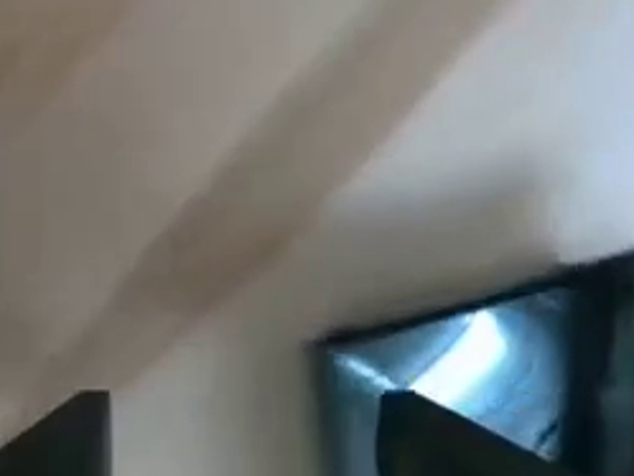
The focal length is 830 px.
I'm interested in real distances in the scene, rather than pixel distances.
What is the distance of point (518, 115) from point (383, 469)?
5.9 cm

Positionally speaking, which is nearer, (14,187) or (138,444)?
(14,187)

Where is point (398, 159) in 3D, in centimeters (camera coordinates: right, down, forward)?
(1.1, -1.1, 12.7)

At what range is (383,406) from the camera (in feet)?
0.355

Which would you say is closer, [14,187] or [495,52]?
[14,187]

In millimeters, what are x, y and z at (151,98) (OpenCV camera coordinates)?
(-22, -18, 106)

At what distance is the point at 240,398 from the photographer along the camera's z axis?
0.426 ft

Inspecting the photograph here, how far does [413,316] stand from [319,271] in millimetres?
18

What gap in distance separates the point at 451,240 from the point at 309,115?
3.4 cm

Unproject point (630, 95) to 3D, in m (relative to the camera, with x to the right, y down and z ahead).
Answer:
(0.049, -0.022, 0.143)

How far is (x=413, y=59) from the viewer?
0.401ft

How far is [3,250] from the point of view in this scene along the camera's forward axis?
10.4 centimetres

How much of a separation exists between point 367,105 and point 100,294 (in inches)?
1.82

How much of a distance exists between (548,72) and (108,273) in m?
0.073

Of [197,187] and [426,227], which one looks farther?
[426,227]

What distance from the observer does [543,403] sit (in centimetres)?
14.2

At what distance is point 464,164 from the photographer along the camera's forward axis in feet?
0.435

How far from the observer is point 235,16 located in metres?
0.108

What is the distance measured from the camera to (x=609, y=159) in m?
0.146

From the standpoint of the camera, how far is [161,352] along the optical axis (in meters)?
0.120
